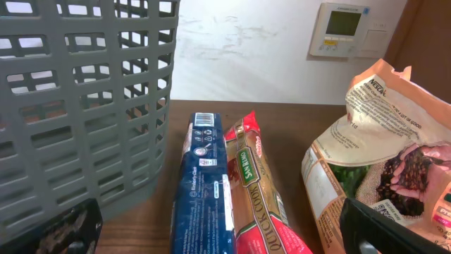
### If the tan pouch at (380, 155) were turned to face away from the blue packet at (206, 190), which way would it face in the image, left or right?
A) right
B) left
A

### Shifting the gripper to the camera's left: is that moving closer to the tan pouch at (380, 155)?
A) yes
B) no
B

